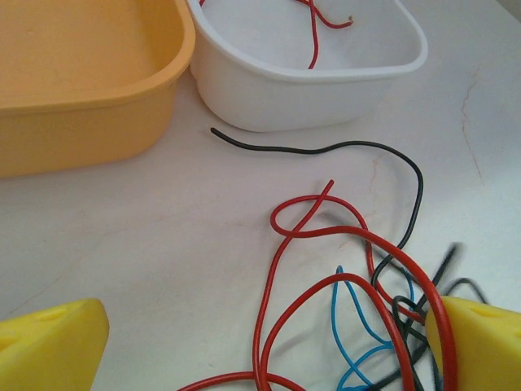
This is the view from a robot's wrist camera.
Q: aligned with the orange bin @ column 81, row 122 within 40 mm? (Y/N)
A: N
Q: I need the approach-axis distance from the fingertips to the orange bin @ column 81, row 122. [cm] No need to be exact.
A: around 6 cm
